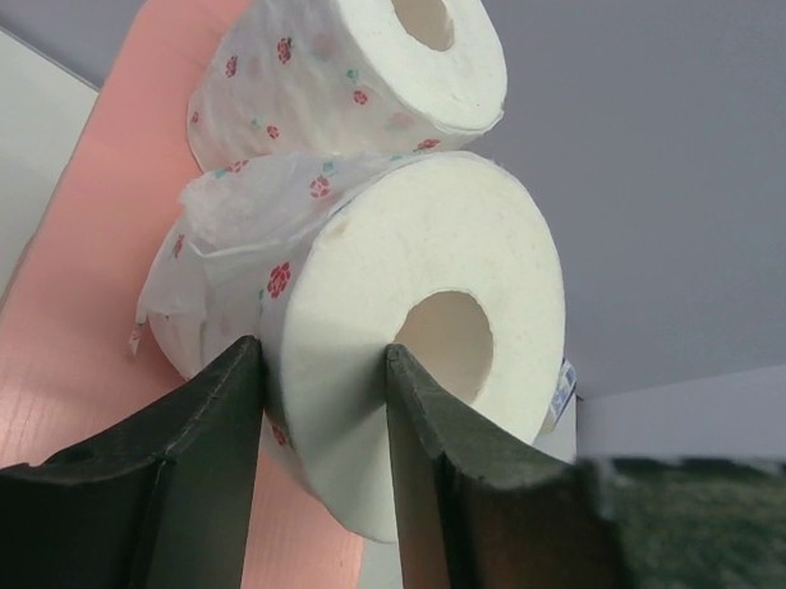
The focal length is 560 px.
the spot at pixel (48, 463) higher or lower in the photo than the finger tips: lower
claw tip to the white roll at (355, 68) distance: 10.5 cm
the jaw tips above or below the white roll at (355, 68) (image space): below
